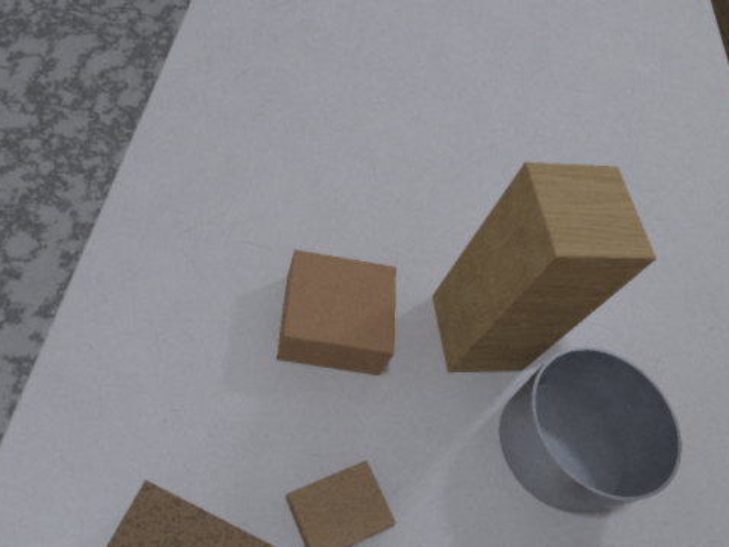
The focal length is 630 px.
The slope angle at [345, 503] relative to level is 0 degrees.
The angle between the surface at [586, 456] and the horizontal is 0 degrees.
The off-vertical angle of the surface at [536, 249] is 0 degrees.
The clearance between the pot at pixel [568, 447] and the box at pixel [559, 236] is 0.3 inches.
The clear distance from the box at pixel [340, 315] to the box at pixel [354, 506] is 2.7 inches.
